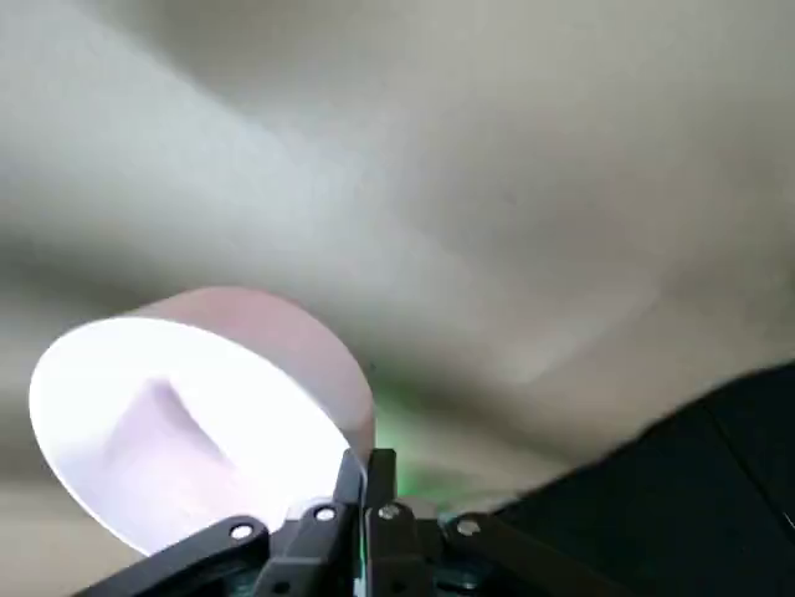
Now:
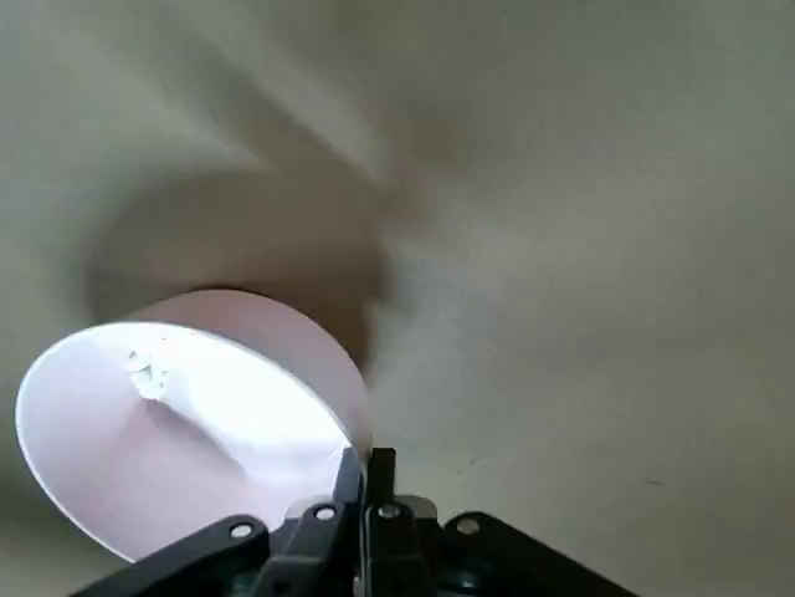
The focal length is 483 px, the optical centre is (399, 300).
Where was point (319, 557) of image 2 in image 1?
on the gripper
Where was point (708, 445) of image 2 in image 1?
[543, 152]
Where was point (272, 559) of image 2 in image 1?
on the gripper
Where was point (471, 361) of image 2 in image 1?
[351, 60]
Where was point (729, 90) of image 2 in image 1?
out of view
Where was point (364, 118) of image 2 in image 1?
out of view
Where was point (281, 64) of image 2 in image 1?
out of view
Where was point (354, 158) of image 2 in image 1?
out of view
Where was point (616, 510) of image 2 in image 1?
[485, 227]
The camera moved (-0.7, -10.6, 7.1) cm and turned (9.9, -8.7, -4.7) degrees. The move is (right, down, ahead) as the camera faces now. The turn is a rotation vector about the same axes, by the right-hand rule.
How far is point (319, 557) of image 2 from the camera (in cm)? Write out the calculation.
Same point in image 1: it moves with the camera, so can't triangulate
Estimated depth: about 8.9 cm
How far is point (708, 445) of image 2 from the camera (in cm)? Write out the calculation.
Same point in image 1: (543, 152)
Lens distortion: small
Without the rotation = (543, 152) rotated by (-9.9, 8.7, 4.7) degrees = (629, 249)
Parallax in y = 249 - 445 = -196 px
Pixels from centre = 249 - 300 = -51 px
Depth = (focal length * move down - pixels from centre * move ahead) / parallax = (483 * (-10.6) - (-51) * 7.1) / (-196) = (-5119.8 - (-362.1)) / (-196) = -4757.7 / (-196) = 24.3 cm
